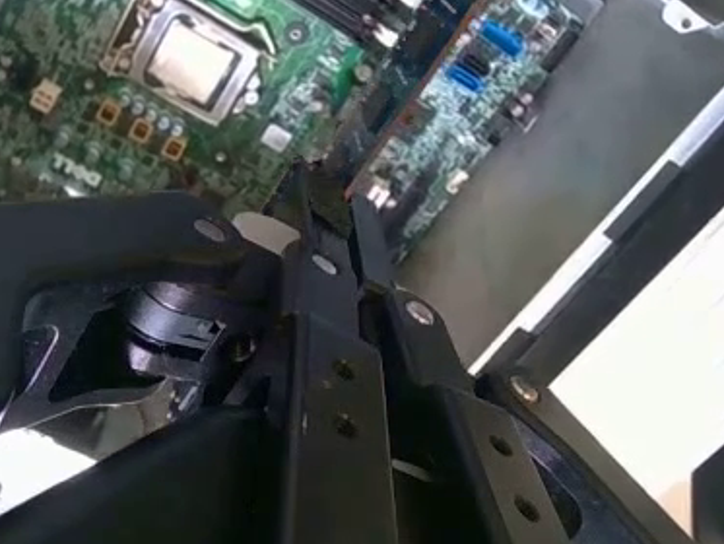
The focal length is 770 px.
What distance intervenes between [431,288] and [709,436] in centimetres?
29.3

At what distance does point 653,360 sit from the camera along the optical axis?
0.52 meters

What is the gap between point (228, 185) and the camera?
1.334ft

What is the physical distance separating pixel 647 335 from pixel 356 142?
395mm

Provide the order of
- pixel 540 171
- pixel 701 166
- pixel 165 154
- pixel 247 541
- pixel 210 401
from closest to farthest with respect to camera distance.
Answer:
1. pixel 247 541
2. pixel 210 401
3. pixel 701 166
4. pixel 540 171
5. pixel 165 154

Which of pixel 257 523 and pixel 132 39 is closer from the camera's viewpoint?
pixel 257 523

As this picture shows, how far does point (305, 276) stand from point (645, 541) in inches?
2.28

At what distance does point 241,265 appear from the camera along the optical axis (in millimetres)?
114

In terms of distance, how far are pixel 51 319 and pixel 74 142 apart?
32.7 cm

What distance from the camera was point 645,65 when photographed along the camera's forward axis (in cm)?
32.2

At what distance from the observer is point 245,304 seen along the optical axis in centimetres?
11.5

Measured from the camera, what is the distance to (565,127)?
353 millimetres

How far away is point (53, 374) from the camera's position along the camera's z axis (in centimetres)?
9.1

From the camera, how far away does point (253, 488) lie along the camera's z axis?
3.08 inches

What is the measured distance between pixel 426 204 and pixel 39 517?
0.37m

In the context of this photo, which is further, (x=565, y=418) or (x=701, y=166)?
(x=701, y=166)

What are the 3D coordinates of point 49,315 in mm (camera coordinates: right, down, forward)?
(-36, 5, 86)

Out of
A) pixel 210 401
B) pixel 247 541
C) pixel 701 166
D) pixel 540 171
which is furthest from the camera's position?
pixel 540 171

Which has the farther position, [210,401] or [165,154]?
[165,154]

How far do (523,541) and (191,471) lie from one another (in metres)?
0.03

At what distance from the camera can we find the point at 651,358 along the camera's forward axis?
1.701 ft

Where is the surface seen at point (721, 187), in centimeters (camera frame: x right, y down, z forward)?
(11.5, -2.7, 25.5)

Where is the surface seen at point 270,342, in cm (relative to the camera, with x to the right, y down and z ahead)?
(-1.2, 0.9, 10.1)
